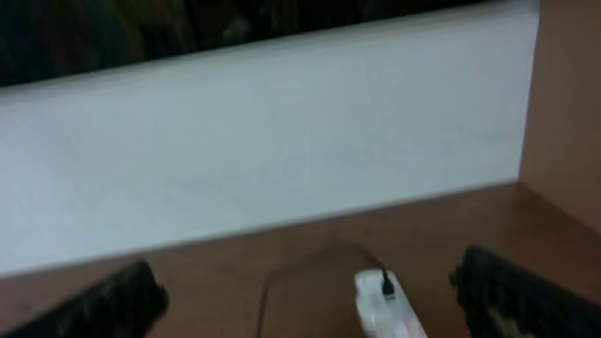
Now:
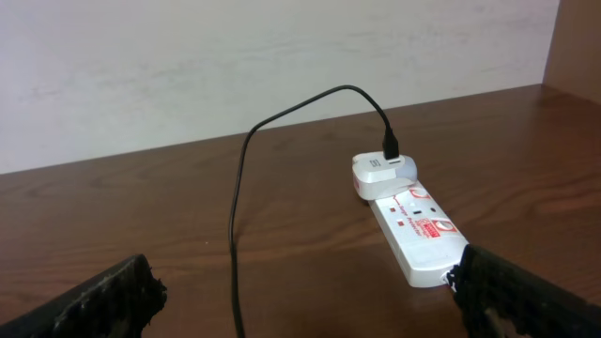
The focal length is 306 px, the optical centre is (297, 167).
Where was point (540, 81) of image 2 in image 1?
[516, 178]
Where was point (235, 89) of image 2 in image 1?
[248, 194]
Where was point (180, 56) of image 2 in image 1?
[201, 171]
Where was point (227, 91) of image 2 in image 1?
[241, 196]
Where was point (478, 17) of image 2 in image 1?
[459, 132]
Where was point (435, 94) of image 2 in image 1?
[425, 191]
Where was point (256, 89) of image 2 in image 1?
[267, 194]
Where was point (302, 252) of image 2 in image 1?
out of view
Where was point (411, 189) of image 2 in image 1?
[406, 321]
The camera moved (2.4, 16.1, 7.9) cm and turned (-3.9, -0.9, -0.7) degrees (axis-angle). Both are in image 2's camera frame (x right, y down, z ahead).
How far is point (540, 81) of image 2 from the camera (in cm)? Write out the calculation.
Match in image 1: (516, 178)
Lens distortion: small
Without the rotation = (516, 178) rotated by (3.9, 0.9, 0.7) degrees = (523, 160)
Disparity in y = 160 − 81 = 79 px
Pixels from centre = 160 − 167 = -7 px
Depth = (focal length × move down − pixels from centre × move ahead) / disparity = (306 × 16.1 − (-7) × 7.9) / 79 = (4926.6 − (-55.3)) / 79 = 4981.9 / 79 = 63.1 cm
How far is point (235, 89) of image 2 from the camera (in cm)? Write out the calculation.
Match in image 1: (248, 194)
Lens distortion: small
Without the rotation = (248, 194) rotated by (3.9, 0.9, 0.7) degrees = (253, 172)
Disparity in y = 172 − 89 = 83 px
Pixels from centre = 172 − 167 = 5 px
Depth = (focal length × move down − pixels from centre × move ahead) / disparity = (306 × 16.1 − 5 × 7.9) / 83 = (4926.6 − 39.5) / 83 = 4887.1 / 83 = 58.9 cm
